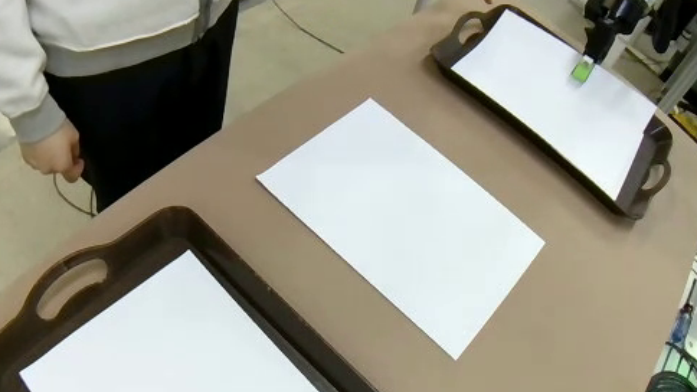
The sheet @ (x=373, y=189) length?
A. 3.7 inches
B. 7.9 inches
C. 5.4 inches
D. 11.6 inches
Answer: D.
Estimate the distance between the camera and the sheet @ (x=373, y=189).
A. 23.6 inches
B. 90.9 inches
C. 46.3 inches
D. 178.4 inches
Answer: A.
